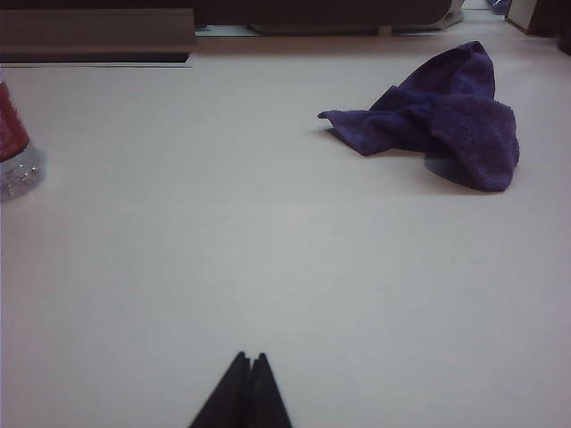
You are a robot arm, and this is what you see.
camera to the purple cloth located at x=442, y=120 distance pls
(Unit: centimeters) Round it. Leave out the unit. 35
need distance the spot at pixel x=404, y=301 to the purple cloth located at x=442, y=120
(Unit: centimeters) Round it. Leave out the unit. 18
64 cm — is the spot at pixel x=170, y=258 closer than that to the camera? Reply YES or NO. YES.
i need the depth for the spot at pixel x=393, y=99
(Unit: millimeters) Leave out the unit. 441
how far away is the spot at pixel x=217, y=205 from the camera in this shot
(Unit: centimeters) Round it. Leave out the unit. 34
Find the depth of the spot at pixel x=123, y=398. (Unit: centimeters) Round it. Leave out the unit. 21
